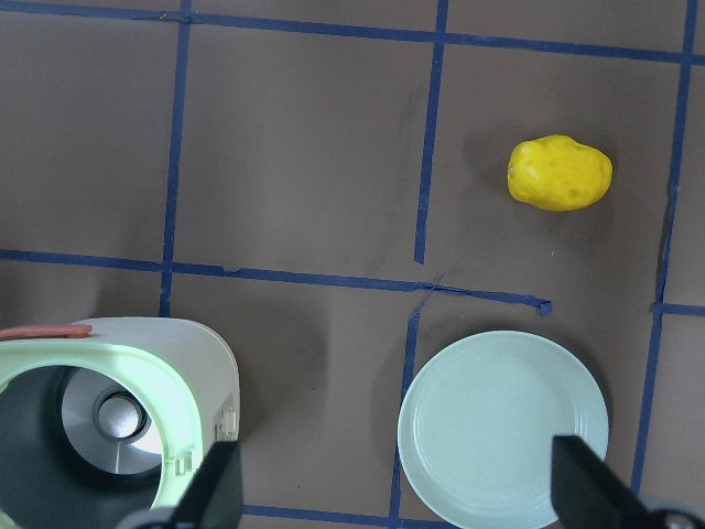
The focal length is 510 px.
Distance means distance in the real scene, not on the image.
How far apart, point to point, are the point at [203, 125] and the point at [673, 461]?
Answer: 0.575 meters
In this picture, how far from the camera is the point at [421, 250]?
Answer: 0.500 meters
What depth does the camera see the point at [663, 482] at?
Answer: 0.511 meters
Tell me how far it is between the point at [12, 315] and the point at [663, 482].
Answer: 0.676 meters
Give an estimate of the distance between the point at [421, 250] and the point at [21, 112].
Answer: 0.413 meters
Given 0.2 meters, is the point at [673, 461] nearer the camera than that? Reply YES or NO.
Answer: NO
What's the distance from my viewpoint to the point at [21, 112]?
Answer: 0.493 meters
